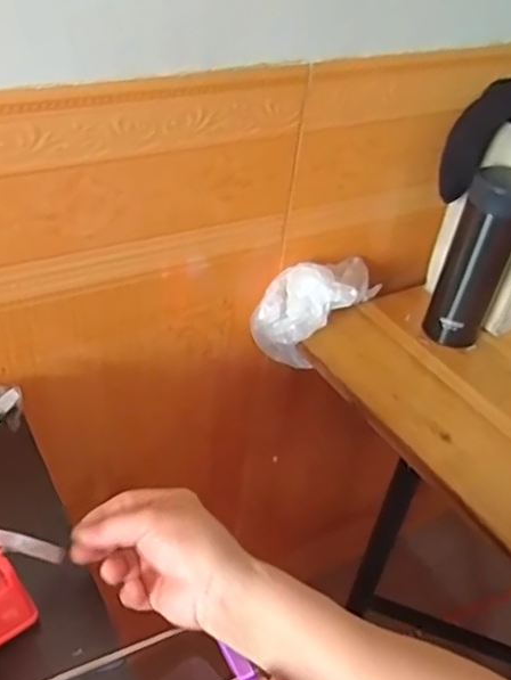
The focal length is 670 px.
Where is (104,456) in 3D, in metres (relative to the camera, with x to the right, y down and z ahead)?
(-0.181, 0.140, 0.790)

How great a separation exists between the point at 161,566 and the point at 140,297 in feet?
1.155

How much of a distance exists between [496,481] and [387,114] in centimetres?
39.9

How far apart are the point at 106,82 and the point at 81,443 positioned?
0.390 metres

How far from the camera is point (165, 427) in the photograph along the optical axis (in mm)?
827

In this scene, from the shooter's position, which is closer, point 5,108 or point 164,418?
point 5,108

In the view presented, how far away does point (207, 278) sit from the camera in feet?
2.438

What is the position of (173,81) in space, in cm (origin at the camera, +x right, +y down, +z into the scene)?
(-6.9, -21.6, 58.2)

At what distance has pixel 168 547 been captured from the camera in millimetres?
414

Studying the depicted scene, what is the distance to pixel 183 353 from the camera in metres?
0.783

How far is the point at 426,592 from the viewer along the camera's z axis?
4.742 ft

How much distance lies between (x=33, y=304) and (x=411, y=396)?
0.391 m

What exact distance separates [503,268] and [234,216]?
0.982ft

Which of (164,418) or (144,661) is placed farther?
(164,418)

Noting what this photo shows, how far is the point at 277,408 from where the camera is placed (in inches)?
37.61

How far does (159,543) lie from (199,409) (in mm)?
429

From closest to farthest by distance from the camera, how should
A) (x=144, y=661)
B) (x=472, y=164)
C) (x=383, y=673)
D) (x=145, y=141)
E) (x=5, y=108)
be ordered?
1. (x=383, y=673)
2. (x=144, y=661)
3. (x=5, y=108)
4. (x=145, y=141)
5. (x=472, y=164)

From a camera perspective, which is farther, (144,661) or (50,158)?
(50,158)

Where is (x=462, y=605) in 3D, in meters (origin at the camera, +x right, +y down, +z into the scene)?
(0.427, 0.551, 1.379)

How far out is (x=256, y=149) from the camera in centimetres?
66.9

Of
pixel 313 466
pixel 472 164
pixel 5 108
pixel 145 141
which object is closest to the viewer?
pixel 5 108

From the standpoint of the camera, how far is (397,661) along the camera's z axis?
0.385 meters

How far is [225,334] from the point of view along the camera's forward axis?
2.593 ft
